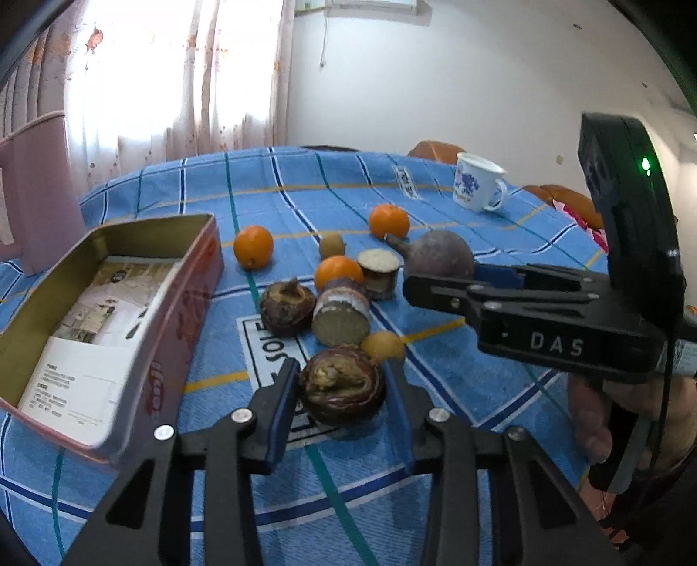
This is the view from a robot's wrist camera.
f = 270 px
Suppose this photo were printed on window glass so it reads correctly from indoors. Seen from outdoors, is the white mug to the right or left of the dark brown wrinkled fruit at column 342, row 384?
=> Left.
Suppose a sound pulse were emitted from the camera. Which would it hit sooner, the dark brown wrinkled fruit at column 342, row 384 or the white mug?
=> The dark brown wrinkled fruit.
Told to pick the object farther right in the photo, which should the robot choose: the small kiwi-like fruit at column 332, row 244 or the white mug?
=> The white mug.
